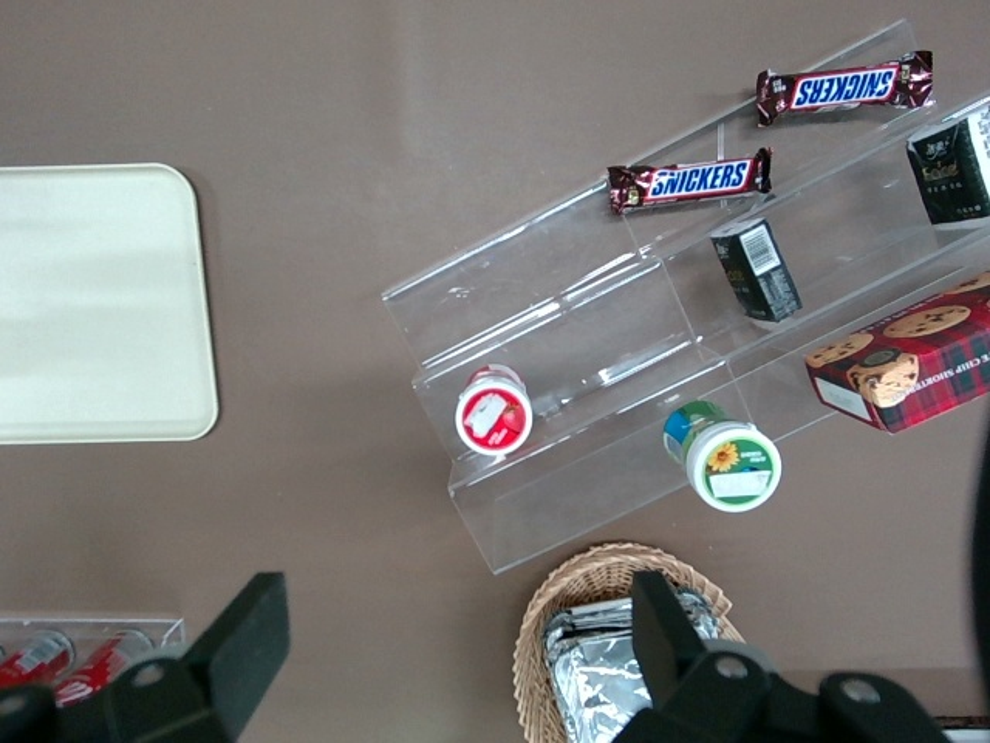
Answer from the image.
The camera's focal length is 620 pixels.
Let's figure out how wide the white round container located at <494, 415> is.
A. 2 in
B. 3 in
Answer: A
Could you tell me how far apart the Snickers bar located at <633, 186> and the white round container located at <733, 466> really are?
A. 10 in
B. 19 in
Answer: A
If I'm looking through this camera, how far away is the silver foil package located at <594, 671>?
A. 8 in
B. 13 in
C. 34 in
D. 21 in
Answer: D
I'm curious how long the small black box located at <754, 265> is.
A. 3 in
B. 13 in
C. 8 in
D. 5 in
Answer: A
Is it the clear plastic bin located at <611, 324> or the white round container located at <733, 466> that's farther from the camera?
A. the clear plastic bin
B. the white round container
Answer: A
